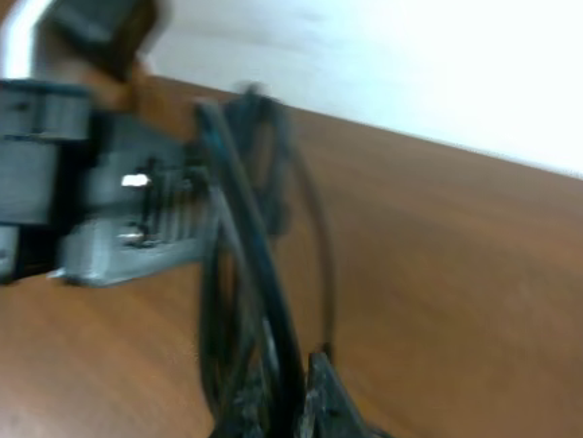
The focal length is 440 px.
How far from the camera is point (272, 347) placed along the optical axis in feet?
0.26

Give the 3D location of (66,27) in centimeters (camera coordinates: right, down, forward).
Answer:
(-8.5, -7.2, 16.5)

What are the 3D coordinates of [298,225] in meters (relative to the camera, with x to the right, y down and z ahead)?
(0.009, 0.009, 0.590)

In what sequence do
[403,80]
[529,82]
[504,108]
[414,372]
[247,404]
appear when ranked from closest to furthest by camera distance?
[247,404]
[414,372]
[529,82]
[504,108]
[403,80]

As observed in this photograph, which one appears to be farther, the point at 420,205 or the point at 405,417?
the point at 420,205

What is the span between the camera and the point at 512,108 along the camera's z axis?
537 mm

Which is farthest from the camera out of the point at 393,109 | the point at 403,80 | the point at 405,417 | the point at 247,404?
the point at 393,109

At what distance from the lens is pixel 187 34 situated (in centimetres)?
86.8

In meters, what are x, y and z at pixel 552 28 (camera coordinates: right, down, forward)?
(0.275, -0.200, 0.450)

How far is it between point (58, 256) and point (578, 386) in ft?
1.37

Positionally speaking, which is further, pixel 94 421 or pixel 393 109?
pixel 393 109

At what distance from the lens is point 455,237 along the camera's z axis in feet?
1.70

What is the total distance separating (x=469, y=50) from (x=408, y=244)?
9.72 inches

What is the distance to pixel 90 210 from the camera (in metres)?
0.16

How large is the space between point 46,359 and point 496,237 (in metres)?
0.55

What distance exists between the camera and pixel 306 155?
2.281 feet

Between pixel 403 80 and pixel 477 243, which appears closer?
pixel 477 243

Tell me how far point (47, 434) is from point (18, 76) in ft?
1.41

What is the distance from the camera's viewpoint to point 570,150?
524mm

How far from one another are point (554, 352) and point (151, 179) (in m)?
0.40

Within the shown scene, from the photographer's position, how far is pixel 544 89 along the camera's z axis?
1.630 feet

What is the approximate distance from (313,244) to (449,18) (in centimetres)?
31.9

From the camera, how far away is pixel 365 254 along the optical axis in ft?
1.74
